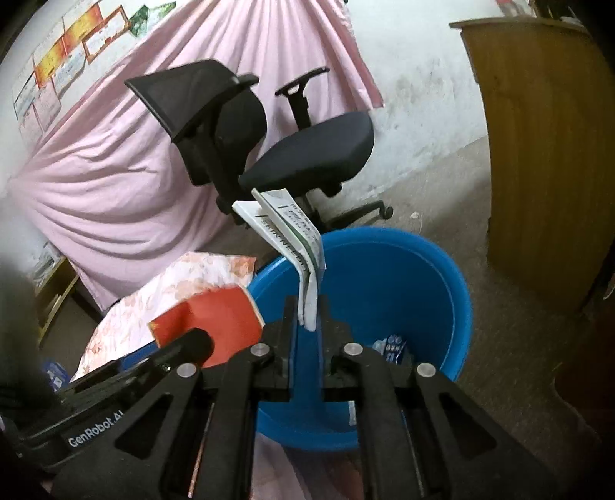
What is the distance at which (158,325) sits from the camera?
0.125 meters

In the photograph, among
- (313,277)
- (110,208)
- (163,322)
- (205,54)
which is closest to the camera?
(313,277)

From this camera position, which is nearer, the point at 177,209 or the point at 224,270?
the point at 224,270

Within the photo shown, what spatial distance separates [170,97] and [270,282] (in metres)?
0.600

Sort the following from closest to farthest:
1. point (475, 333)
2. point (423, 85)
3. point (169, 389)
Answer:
point (169, 389)
point (475, 333)
point (423, 85)

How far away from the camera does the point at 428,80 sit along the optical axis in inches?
37.29

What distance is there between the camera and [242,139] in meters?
0.751

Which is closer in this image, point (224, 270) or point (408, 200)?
point (224, 270)

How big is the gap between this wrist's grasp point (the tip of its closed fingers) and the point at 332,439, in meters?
0.108

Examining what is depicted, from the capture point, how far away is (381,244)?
293 millimetres

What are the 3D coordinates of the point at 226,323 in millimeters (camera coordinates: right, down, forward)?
(-53, 54, 151)

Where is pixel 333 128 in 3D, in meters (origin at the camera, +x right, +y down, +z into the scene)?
(0.088, -0.332, 0.615)

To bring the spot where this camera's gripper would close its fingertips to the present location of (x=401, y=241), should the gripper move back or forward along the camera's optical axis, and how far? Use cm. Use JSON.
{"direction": "forward", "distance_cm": 14.3}

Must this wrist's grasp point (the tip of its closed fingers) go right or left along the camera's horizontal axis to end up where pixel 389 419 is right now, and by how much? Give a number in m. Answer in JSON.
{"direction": "right", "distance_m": 0.021}

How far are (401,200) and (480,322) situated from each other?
2.404 ft

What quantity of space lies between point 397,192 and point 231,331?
46.90 inches

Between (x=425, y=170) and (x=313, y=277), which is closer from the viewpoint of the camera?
(x=313, y=277)

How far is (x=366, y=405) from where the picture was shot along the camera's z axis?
5.1cm

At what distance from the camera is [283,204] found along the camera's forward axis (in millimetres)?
110

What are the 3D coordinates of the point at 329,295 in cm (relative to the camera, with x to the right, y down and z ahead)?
(4.0, 7.7, 35.6)

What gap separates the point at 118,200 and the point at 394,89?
145.5 cm

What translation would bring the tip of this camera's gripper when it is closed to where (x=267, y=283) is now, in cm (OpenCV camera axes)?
(-4.9, 1.6, 18.8)

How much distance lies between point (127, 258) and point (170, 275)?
96.4 centimetres

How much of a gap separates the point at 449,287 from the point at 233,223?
100.9cm

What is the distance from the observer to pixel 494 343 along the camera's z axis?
0.436 m

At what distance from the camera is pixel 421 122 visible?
107.5cm

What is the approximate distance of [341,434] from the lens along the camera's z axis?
131 millimetres
